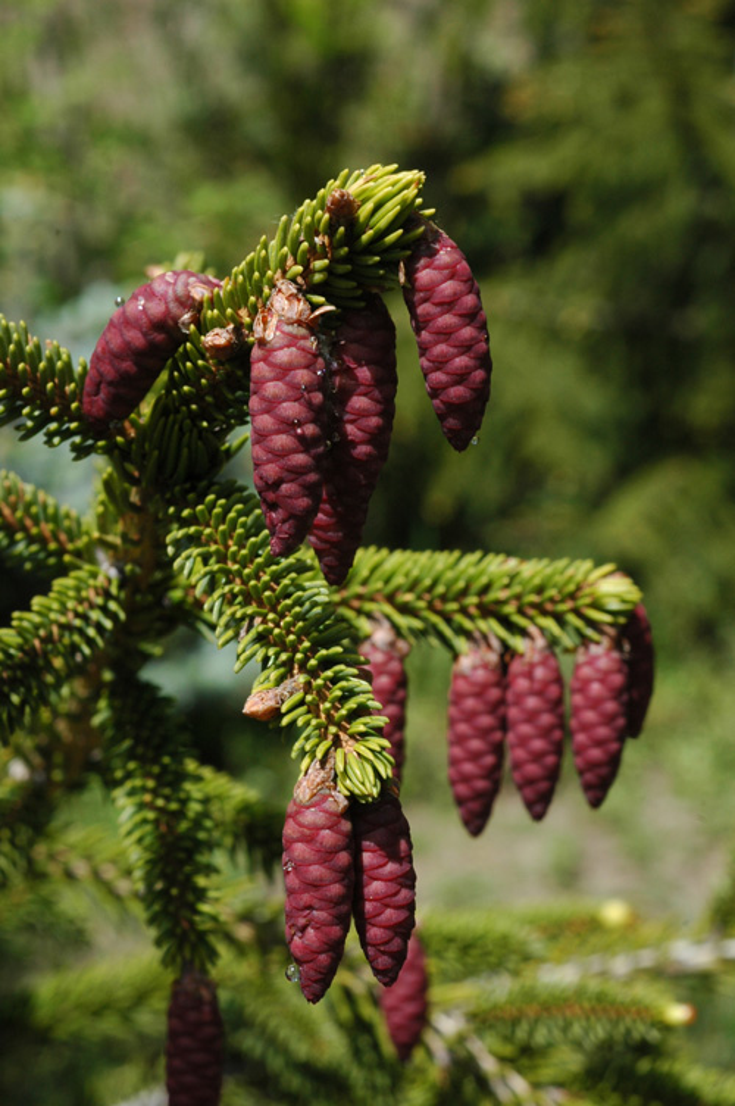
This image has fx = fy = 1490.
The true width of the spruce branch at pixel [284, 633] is 2.1 centimeters.
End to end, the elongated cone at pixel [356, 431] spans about 4.8 centimeters.
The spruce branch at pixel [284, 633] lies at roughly 27.2 centimeters from the camera.
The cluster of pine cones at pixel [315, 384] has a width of 6.6 centimeters.
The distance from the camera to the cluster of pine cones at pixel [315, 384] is 23.6 centimeters.
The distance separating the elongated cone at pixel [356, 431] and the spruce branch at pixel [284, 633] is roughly 4.5 centimeters.
